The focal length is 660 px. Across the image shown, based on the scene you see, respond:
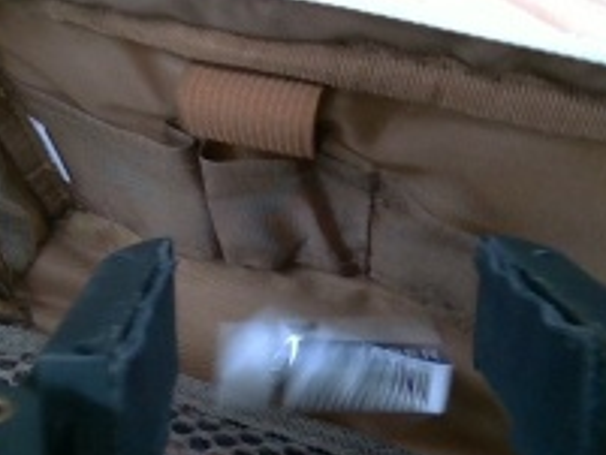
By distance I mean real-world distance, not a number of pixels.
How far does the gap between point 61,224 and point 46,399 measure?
128 mm

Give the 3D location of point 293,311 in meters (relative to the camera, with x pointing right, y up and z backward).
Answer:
(-0.003, -0.022, -0.174)

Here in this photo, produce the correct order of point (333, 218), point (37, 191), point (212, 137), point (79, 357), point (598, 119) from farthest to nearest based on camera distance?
point (37, 191) → point (333, 218) → point (212, 137) → point (598, 119) → point (79, 357)

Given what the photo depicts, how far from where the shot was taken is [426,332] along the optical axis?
0.171 metres

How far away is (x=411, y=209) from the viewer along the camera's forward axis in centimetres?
13.3

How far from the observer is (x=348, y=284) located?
0.581 ft

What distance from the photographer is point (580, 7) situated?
220 mm

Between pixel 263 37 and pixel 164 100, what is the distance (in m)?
0.030

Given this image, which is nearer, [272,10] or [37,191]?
[272,10]

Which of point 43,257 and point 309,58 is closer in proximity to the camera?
point 309,58

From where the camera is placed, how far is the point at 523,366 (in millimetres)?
83

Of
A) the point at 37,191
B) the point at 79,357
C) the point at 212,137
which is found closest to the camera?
the point at 79,357

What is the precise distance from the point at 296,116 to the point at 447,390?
0.090 meters

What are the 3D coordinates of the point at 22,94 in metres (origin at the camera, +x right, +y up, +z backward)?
(-0.062, 0.030, -0.143)

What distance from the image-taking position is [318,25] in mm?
97

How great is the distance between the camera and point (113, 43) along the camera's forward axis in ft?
0.379

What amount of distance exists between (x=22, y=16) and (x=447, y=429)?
13.3 cm

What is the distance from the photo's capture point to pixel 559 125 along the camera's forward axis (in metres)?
0.098

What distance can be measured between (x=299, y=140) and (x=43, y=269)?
106 millimetres

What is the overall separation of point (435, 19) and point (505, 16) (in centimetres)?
14.7

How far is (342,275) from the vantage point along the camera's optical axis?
17.6 centimetres

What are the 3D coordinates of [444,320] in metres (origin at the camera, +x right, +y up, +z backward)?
(0.036, -0.024, -0.171)
